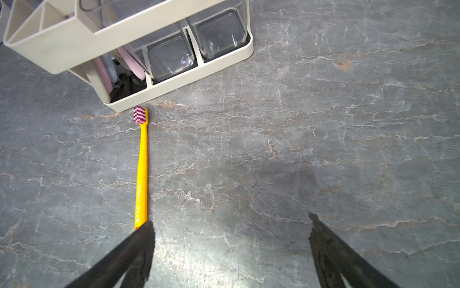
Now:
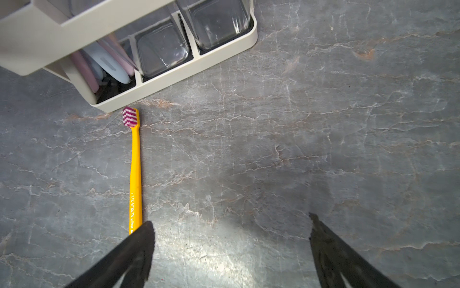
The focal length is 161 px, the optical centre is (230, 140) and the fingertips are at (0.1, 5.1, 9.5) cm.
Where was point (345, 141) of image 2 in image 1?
[328, 136]
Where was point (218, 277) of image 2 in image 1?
[216, 257]
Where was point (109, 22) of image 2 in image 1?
[132, 33]
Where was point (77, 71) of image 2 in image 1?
[97, 73]
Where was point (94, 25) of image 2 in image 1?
[119, 35]
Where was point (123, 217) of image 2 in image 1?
[129, 204]
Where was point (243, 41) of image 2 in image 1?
[241, 53]
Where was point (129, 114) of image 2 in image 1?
[139, 112]
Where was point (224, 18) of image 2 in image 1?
[225, 33]
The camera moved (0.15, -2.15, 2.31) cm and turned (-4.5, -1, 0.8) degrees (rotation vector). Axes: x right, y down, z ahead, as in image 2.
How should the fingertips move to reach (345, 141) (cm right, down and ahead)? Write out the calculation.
Same point in image 1: (328, 136)
Lens distortion: small
Corrected for the turn = (328, 136) rotated by (4.5, 1, -0.8) degrees = (332, 122)
Shift in y = 122 - 141 = -19 px
Pixels from centre = 122 - 140 = -18 px
Depth = (focal length * move down - pixels from centre * move ahead) / shift = (161 * (-2.15) - (-18) * 2.31) / (-19) = (-346.15 - (-41.58)) / (-19) = -304.57 / (-19) = 16.0 cm
Right of the camera ~ 11.3 cm
Down from the camera ~ 0.2 cm
Offset = (right, down, depth) - fingertips = (11.3, 0.2, 16.0) - (0.1, 5.1, 9.5) = (11.2, -4.9, 6.5) cm
Between the fingers? no
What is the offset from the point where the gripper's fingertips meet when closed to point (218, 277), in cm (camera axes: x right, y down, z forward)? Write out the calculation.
Same point in image 1: (216, 257)
Lens distortion: small
Corrected for the turn = (216, 257) rotated by (4.5, 1, -0.8) degrees = (221, 239)
Shift in y = 239 - 277 = -38 px
Pixels from centre = 239 - 140 = 99 px
Depth = (focal length * move down - pixels from centre * move ahead) / shift = (161 * (-2.15) - 99 * 2.31) / (-38) = (-346.15 - 228.69) / (-38) = -574.84 / (-38) = 15.1 cm
Right of the camera ~ -1.2 cm
Down from the camera ~ 12.0 cm
Offset = (right, down, depth) - fingertips = (-1.2, 12.0, 15.1) - (0.1, 5.1, 9.5) = (-1.3, 6.9, 5.6) cm
Between the fingers? no
